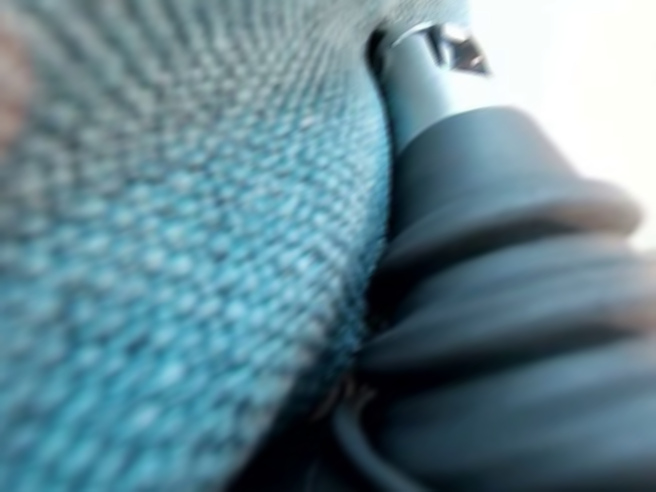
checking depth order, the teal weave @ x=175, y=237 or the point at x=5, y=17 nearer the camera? the point at x=5, y=17
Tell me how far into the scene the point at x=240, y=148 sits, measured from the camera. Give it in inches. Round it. 4 inches
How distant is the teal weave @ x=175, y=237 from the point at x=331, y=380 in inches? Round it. 2 inches
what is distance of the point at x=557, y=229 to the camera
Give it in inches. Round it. 3 inches
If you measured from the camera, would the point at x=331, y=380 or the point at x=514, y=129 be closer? the point at x=331, y=380
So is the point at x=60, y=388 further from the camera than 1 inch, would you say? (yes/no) yes
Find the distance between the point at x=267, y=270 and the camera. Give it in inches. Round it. 4 inches
